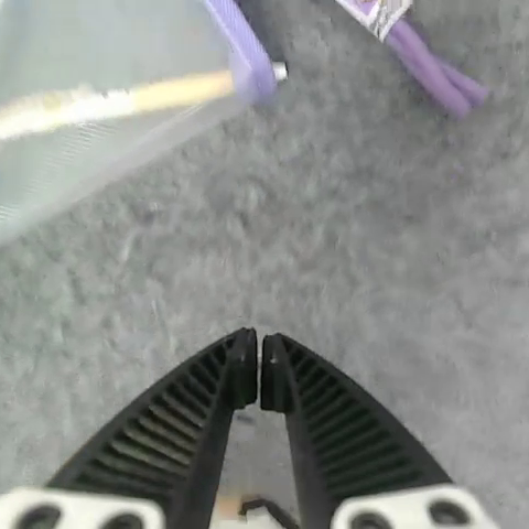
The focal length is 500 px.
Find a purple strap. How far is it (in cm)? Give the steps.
Position in the image: (450, 87)
Opposite edges: (389, 33), (475, 106)
Apparent span = √((475 - 389)² + (106 - 33)²) = 113 px
Real span ≈ 5.5 cm
Distance = focal length · real span / apparent span = 500 · 5.5 / 113 = 24.3 cm
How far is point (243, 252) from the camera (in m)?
0.24
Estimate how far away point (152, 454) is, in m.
0.09
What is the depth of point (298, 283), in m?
0.24
